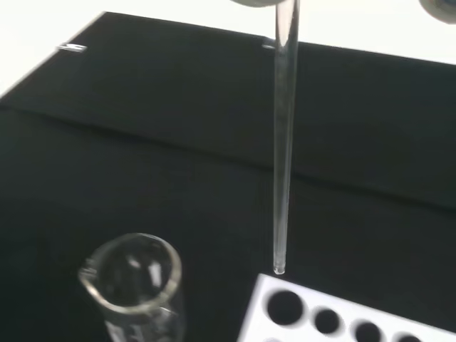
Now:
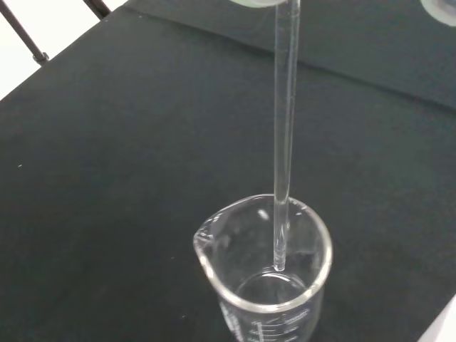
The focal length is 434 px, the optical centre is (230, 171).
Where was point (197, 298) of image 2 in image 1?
[87, 333]
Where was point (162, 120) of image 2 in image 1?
[44, 197]
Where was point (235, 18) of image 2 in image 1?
[101, 109]
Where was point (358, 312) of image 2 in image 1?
[212, 316]
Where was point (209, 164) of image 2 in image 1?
[88, 227]
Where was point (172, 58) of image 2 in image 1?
[47, 145]
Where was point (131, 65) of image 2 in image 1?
[10, 154]
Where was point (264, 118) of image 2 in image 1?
[132, 186]
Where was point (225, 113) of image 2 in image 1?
[99, 186]
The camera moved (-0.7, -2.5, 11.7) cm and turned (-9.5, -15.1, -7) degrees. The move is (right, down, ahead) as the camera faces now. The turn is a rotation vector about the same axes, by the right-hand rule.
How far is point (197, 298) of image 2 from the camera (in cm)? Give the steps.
Match in image 1: (87, 333)
Lens distortion: small
Without the rotation = (87, 333) rotated by (9.5, 15.1, 7) degrees = (197, 239)
Shift in y = 239 - 298 = -59 px
Pixels from centre = 239 - 171 = 68 px
Depth = (focal length * move down - pixels from centre * move ahead) / shift = (434 * (-2.5) - 68 * 11.7) / (-59) = (-1085 - 795.6) / (-59) = -1880.6 / (-59) = 31.9 cm
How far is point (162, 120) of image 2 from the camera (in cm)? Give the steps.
Match in image 1: (44, 197)
Lens distortion: small
Without the rotation = (44, 197) rotated by (9.5, 15.1, 7) degrees = (170, 111)
Shift in y = 111 - 120 = -9 px, too small to triangulate
Estimated depth ~ 43.5 cm
